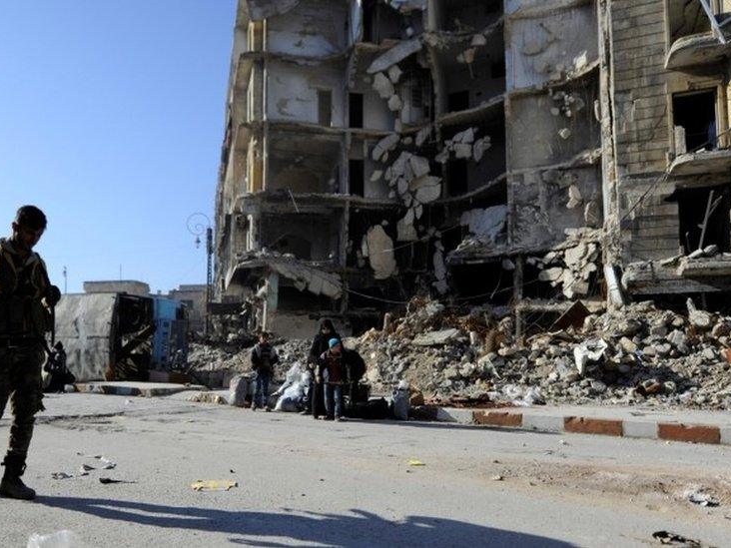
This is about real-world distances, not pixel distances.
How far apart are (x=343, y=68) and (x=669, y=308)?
68.5 ft

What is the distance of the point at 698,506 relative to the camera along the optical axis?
12.4ft

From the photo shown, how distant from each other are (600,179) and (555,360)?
44.6 feet

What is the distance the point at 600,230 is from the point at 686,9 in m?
7.73

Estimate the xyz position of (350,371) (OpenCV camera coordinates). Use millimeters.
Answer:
(-229, 1461, 9782)

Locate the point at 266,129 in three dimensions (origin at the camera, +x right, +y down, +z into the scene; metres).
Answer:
(-4.78, -6.97, 31.66)

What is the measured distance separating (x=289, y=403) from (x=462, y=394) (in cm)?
391

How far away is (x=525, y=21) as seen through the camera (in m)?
28.0

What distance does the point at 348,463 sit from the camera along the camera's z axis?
17.2 feet

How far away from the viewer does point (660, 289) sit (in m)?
19.7

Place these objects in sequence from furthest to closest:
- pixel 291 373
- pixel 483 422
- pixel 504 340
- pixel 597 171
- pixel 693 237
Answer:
pixel 597 171 → pixel 693 237 → pixel 504 340 → pixel 291 373 → pixel 483 422

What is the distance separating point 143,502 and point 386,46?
30.9m

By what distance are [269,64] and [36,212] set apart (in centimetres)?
2998

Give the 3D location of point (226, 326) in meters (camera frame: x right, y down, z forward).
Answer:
(-7.54, 2.87, 35.70)

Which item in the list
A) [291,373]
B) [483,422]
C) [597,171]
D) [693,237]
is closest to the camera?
[483,422]

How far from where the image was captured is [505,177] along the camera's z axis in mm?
28017

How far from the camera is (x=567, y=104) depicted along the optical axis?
26.8 metres

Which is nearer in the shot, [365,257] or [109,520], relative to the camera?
[109,520]

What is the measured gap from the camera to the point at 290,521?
3.42 meters

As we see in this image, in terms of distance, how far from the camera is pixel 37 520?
3415 millimetres

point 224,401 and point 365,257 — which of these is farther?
point 365,257

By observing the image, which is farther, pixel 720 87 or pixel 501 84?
pixel 501 84

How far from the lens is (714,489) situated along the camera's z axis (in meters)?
4.26
